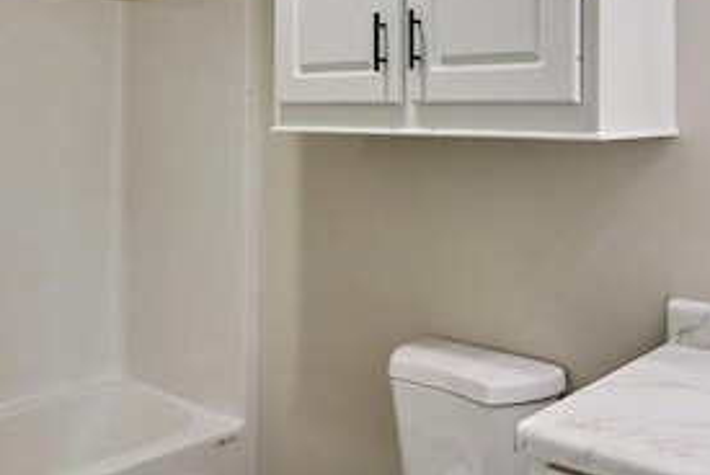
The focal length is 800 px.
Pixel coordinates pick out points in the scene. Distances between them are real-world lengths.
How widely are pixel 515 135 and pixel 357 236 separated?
0.94m

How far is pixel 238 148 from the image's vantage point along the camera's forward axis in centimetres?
269

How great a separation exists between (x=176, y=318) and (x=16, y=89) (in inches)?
36.5

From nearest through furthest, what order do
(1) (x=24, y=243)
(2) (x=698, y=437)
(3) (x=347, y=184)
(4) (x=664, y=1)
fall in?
(2) (x=698, y=437), (4) (x=664, y=1), (3) (x=347, y=184), (1) (x=24, y=243)

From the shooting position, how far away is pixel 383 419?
93.5 inches

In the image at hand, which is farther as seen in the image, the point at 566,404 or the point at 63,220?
the point at 63,220

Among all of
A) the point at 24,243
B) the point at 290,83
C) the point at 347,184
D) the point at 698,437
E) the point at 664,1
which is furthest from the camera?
the point at 24,243

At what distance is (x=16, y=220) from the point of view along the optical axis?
117 inches

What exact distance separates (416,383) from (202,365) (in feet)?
3.79

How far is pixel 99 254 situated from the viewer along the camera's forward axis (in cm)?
320

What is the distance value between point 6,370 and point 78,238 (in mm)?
464

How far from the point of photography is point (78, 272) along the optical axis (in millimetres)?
3147

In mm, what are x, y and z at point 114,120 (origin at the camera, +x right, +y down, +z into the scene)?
(-849, -448, 3177)

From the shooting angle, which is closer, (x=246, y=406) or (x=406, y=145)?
(x=406, y=145)

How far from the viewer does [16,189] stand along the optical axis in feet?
9.74

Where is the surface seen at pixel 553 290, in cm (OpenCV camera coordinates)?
(46, 12, 184)

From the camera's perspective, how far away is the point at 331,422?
253 centimetres

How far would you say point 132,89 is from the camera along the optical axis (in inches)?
123

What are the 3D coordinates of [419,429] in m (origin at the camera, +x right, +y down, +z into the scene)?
(0.16, 0.44, 1.97)

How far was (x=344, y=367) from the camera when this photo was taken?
246cm

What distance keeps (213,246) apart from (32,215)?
0.64m

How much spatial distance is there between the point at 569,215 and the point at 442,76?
452 mm
